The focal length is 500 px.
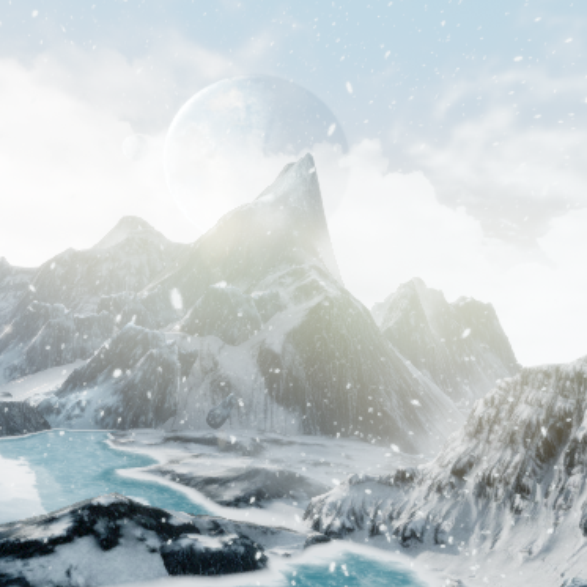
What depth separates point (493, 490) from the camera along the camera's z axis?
13.0 meters

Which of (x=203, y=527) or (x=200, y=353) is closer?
(x=203, y=527)

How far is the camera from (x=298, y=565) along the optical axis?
1093 cm

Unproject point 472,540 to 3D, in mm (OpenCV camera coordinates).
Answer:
(4025, 5497, 12091)

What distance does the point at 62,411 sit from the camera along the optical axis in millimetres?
27172

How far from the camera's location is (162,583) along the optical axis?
904 cm

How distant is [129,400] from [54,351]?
14.9m

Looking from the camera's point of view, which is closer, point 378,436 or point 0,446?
point 0,446

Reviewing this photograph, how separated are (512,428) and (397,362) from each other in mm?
27726

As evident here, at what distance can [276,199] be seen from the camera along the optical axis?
65107 mm

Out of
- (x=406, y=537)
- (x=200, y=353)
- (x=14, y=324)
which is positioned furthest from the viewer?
(x=14, y=324)

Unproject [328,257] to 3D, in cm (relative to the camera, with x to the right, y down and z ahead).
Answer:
(436, -478, 6437)

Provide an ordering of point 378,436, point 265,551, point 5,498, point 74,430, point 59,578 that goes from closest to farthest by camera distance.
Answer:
point 59,578 → point 265,551 → point 5,498 → point 74,430 → point 378,436

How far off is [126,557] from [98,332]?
1525 inches

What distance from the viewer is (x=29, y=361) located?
39049 millimetres

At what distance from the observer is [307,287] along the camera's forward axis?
4646cm

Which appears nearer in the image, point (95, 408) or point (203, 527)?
point (203, 527)

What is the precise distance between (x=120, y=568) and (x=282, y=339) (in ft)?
96.5

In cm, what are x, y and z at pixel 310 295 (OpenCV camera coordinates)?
(150, 2, 4547)

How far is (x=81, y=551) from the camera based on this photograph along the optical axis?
29.4ft

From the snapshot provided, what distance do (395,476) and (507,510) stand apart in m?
3.07

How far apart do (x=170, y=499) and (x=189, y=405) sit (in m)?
16.8

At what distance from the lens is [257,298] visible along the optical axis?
4261cm
